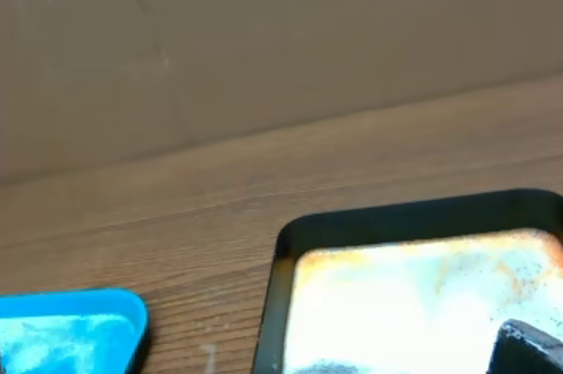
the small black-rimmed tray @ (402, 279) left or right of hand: Right
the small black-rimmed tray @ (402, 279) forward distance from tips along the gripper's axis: 20.5 cm
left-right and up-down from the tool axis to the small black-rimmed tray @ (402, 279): 10.5 cm right, 14.2 cm down
